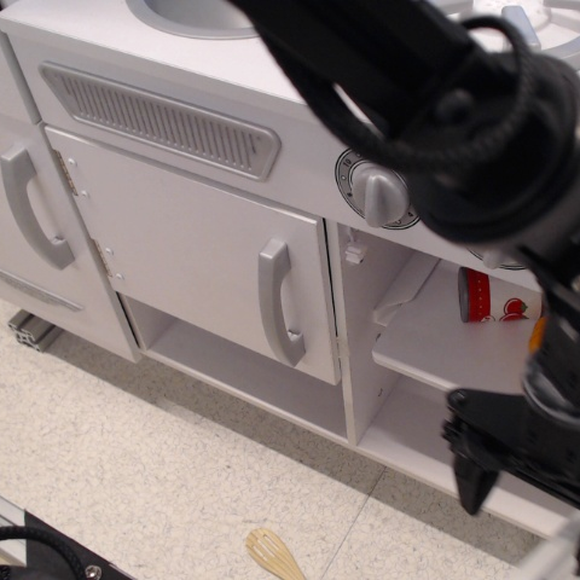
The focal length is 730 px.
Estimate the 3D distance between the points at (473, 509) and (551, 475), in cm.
6.5
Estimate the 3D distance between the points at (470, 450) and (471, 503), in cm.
4.0
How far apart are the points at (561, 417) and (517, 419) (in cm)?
5.4
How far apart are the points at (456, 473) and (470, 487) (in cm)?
1.0
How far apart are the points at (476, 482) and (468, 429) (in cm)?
2.6
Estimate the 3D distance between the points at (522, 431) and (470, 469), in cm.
4.3
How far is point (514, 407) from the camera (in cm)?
32.1
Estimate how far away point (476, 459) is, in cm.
32.3
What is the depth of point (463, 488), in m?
0.343
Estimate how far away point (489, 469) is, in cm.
34.7
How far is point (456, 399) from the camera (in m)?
0.325
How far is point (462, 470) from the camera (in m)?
0.333
